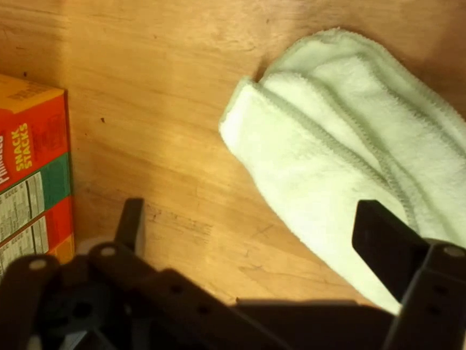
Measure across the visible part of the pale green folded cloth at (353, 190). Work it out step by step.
Real size ≈ 12.4 cm
Edges: (299, 240), (449, 105)
Apparent size = √((449 − 299)² + (240 − 105)²) = 202 px
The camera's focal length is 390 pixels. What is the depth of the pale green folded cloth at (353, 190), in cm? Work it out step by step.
Depth = focal length × real size / apparent size = 390 × 12.4 / 202 = 23.9 cm
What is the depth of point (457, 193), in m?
0.220
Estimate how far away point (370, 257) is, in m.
0.148
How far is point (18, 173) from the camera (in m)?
0.336
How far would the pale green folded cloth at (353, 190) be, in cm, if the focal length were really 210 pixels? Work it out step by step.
Depth = focal length × real size / apparent size = 210 × 12.4 / 202 = 12.9 cm
